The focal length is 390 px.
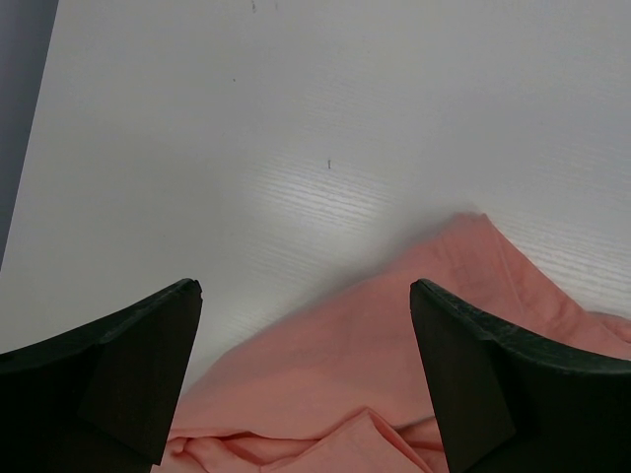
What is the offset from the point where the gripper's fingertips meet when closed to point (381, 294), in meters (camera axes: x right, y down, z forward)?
(0.051, 0.021, 0.129)

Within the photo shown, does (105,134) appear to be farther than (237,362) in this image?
Yes

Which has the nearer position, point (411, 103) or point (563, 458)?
point (563, 458)

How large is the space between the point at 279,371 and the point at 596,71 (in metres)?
0.315

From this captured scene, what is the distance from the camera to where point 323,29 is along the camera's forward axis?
304 millimetres

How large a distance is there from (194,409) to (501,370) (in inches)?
10.95

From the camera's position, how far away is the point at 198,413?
29.5 cm

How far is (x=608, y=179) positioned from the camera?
0.896 ft

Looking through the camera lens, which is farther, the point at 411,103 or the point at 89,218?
the point at 89,218

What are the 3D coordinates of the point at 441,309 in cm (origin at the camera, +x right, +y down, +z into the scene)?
(3.5, 1.9, 11.1)

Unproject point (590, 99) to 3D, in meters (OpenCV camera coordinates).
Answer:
(0.195, -0.103, 0.273)

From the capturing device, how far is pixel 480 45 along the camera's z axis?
285 mm

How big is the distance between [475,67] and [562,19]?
66 millimetres

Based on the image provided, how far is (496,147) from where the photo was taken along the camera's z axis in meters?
0.285

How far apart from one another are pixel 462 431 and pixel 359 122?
0.250 m

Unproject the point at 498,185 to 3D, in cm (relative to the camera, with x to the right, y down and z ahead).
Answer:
(13.4, -4.2, 28.6)

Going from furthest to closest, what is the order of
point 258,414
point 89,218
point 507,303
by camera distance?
point 89,218 > point 258,414 > point 507,303

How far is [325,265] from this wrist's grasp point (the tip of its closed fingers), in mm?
162

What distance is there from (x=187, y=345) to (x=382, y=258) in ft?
0.634

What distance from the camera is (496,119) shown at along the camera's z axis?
0.933 ft

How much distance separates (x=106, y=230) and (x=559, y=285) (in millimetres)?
374

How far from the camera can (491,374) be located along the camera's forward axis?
3.14 inches

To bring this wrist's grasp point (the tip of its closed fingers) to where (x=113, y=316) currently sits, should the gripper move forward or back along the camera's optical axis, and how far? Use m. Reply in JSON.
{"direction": "back", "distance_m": 0.046}

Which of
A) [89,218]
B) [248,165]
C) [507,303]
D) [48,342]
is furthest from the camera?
[89,218]

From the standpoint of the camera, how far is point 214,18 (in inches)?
12.57

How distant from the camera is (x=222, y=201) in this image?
12.74 inches

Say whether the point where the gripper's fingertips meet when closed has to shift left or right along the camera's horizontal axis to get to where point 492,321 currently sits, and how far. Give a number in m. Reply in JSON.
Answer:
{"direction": "right", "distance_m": 0.050}
